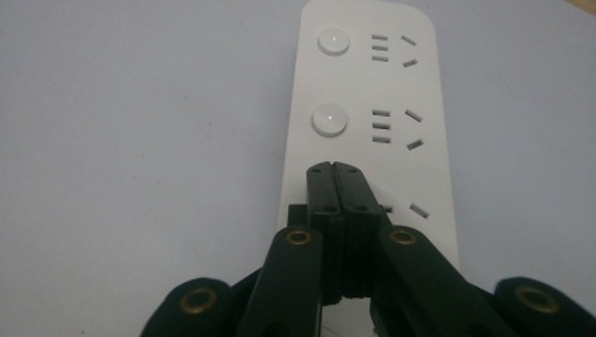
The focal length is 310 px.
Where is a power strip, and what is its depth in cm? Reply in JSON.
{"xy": [367, 120], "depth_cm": 12.7}
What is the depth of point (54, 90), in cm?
15.8
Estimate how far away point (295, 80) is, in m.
0.13
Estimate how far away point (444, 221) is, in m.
0.11
